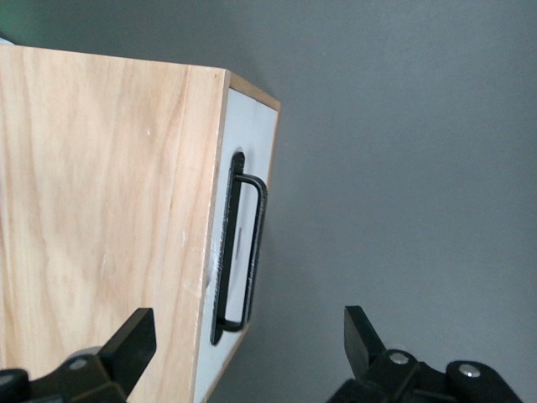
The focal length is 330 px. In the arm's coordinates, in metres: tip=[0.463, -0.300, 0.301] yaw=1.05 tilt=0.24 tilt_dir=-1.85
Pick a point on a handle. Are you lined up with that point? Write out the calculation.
Handle: at (222, 325)
Going straight down, the gripper lands at: (314, 216)
Gap right in the picture: about -0.080 m
Gap up in the picture: about -0.087 m
Picture right, in the arm's axes = (cos(yaw), sin(yaw)) = (cos(1.05), sin(1.05)) = (0.498, 0.867)
Picture up, in the arm's axes = (-sin(yaw), cos(yaw)) = (-0.867, 0.498)
Move = gap right * picture right + gap up * picture up = -0.080 * (0.498, 0.867) + (-0.087) * (-0.867, 0.498) = (0.036, -0.113) m
Goal = tip + move = (0.463, -0.300) + (0.036, -0.113) = (0.499, -0.413) m
Length of the move = sqrt(0.036^2 + (-0.113)^2) = 0.119 m
Lined up (within 0.02 m)? 0.119 >= 0.02, so no
